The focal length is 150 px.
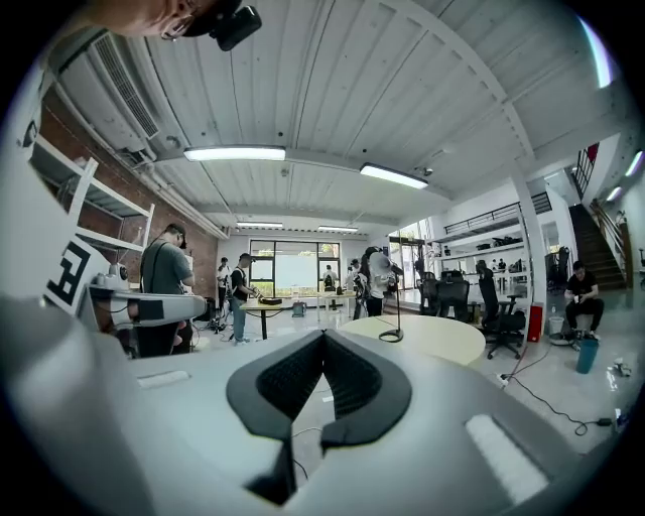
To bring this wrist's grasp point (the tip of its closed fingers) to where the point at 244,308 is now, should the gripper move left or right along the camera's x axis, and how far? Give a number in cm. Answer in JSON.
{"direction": "left", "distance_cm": 102.7}

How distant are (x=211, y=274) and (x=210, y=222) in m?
1.622

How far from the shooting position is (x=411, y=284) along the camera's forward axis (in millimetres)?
5221

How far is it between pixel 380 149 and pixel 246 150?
1533mm

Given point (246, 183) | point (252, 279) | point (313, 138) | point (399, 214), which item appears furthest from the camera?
point (252, 279)

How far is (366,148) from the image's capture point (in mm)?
1616

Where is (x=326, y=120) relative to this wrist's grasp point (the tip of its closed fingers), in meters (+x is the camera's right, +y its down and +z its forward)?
(0.011, -1.432, 1.133)

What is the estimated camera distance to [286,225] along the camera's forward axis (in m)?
4.264

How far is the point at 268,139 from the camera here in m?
1.428

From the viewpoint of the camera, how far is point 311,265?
464.5 cm

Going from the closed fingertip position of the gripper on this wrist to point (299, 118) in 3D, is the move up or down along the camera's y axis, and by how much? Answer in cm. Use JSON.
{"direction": "up", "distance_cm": 142.6}

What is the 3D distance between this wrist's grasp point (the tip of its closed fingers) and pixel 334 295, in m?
2.838

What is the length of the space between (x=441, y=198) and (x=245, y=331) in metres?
4.442

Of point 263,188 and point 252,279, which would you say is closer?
point 263,188

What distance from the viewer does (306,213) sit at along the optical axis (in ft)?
10.943

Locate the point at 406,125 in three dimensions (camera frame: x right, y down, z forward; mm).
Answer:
(860, -1396, 1207)

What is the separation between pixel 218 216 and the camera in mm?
3298

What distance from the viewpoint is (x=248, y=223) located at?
126.30 inches

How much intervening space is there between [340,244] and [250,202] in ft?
9.417

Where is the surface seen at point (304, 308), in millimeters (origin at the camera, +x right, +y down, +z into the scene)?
(-541, 1366, 3853)

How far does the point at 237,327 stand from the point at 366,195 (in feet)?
10.147

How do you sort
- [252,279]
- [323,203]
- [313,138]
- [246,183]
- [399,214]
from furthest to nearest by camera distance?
[252,279] > [399,214] > [323,203] > [246,183] > [313,138]

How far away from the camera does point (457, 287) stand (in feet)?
4.985

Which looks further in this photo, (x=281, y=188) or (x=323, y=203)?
(x=323, y=203)

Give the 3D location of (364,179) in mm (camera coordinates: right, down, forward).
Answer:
(627, -1247, 2282)

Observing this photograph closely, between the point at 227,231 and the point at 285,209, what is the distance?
2.313 meters

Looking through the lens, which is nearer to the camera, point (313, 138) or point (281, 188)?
point (313, 138)
